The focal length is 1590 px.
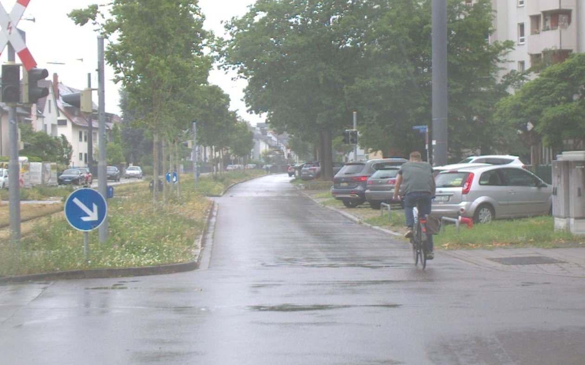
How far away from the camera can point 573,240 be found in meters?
29.4

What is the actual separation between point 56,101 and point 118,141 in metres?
4.76

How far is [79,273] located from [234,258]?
4.95m

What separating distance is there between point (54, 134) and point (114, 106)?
469cm

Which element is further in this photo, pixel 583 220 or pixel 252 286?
pixel 583 220

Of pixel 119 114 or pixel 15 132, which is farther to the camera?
pixel 119 114

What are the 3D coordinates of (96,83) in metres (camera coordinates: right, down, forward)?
(-2.79, -1.41, 22.56)

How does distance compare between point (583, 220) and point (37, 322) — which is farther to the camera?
point (583, 220)

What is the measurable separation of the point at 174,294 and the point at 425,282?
3908 millimetres

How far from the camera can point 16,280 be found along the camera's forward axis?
21.1m

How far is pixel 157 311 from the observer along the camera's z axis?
22.5 metres

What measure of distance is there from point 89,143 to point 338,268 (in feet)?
13.4

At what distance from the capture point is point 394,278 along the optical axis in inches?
826

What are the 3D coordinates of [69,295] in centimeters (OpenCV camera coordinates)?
(-317, 160, 2249)

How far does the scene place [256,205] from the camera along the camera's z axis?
22322 millimetres

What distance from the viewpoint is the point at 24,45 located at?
74.5 feet

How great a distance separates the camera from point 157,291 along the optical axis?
2246 centimetres

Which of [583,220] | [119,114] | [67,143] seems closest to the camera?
[67,143]

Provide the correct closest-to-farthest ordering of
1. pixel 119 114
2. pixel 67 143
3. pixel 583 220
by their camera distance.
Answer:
1. pixel 67 143
2. pixel 119 114
3. pixel 583 220

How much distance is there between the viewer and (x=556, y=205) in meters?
37.6

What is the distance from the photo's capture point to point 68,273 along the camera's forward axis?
68.9 ft

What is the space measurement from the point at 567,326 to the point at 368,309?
2539 mm

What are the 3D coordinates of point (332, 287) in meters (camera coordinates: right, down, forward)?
(0.49, 1.27, 19.25)
